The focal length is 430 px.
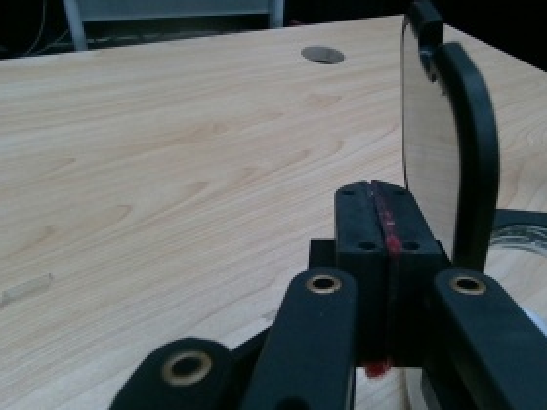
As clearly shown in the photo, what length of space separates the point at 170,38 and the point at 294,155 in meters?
1.475

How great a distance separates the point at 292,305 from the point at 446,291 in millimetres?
25

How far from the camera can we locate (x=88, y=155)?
312 mm

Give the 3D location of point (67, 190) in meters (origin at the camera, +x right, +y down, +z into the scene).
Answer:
(-0.128, -0.010, 0.284)

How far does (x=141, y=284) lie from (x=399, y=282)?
183 millimetres

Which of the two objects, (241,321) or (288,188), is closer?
(241,321)

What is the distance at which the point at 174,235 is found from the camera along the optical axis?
0.259m

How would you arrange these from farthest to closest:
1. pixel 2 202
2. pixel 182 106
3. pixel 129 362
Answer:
pixel 182 106 > pixel 2 202 > pixel 129 362

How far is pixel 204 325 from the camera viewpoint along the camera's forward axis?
21.6 centimetres

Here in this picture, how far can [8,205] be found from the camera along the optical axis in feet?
0.890

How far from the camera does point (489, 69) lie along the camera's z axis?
481 millimetres

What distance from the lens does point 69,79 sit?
39.0cm

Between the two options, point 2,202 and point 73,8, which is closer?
point 2,202

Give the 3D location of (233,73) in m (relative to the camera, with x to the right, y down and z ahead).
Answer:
(-0.038, -0.130, 0.421)

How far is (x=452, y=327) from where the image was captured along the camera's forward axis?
0.061 m

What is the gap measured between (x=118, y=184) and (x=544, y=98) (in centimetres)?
43.6

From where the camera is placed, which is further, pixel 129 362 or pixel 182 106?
pixel 182 106

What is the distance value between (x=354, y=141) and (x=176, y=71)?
18.9 centimetres

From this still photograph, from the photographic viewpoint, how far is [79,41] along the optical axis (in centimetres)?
148.3

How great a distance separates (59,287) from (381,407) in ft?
0.552

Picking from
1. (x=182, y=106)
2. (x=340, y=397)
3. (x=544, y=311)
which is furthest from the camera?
(x=182, y=106)

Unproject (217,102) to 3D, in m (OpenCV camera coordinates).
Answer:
(-0.047, -0.090, 0.377)

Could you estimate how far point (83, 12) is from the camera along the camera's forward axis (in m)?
1.469
